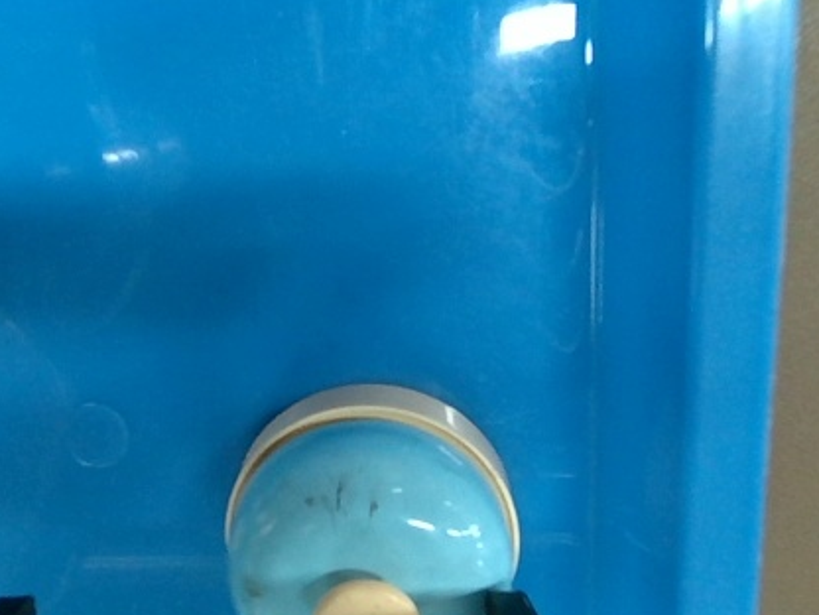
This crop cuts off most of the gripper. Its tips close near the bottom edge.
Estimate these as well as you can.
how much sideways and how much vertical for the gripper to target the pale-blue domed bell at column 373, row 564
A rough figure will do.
Right 0.02 m, then up 0.02 m
